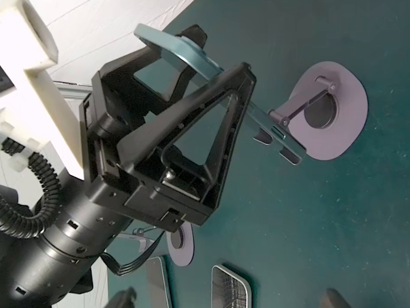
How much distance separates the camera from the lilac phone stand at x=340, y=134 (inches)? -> 10.6 inches
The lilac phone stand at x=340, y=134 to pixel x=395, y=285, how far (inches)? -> 4.7 inches
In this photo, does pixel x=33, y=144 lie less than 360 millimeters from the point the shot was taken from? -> yes
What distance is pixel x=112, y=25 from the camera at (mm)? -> 548 millimeters
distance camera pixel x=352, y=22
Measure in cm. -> 25.6 centimeters
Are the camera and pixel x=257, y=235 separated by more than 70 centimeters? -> no
